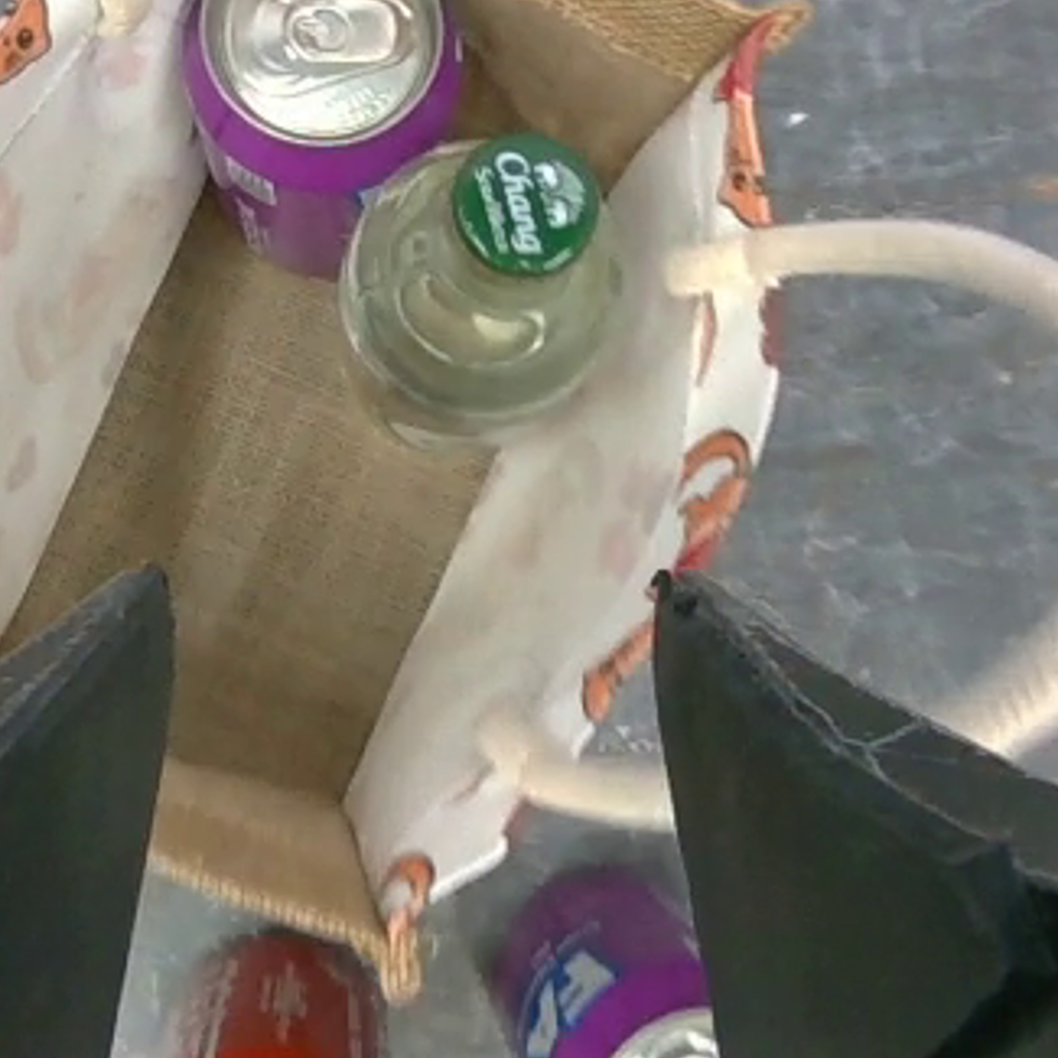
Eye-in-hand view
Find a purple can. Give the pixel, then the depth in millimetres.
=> x=317, y=60, 282 millimetres
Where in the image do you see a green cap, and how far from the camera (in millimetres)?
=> x=529, y=203, 225 millimetres
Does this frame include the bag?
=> yes
